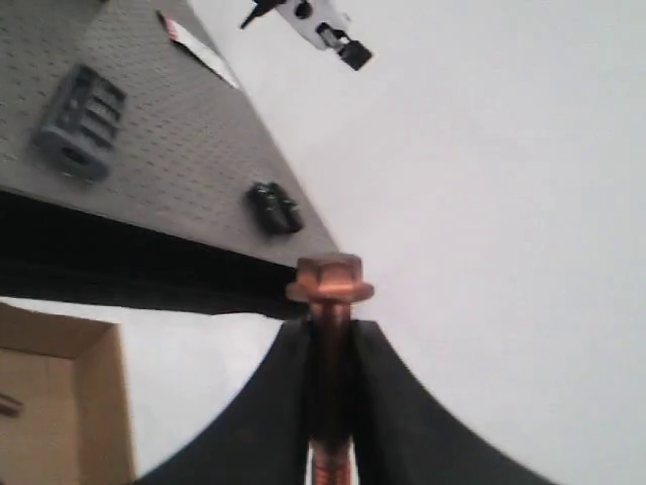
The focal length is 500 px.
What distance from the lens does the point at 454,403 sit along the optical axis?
750 mm

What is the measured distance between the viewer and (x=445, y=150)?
84.4cm

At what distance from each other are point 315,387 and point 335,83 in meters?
0.931

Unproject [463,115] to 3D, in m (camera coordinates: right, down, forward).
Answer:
(0.235, -0.177, 0.840)

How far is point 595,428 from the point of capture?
25.93 inches

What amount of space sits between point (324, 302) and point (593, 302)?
0.702m

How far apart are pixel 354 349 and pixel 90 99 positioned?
55.6 centimetres

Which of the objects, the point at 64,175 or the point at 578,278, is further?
the point at 578,278

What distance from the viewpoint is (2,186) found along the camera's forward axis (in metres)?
0.394

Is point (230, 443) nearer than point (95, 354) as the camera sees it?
Yes

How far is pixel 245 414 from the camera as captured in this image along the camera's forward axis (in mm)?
77

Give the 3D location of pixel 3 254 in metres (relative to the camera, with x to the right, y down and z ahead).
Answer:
(-0.277, 0.029, 0.435)

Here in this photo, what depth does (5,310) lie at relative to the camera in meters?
0.348

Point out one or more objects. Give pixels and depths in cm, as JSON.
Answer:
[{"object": "held bolt", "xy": [330, 288], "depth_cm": 10.5}]

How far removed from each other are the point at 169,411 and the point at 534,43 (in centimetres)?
74.8

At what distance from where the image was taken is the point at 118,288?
1.694 ft

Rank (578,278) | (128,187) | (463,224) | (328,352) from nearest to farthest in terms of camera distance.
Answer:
(328,352)
(128,187)
(578,278)
(463,224)

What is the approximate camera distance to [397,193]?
871 millimetres
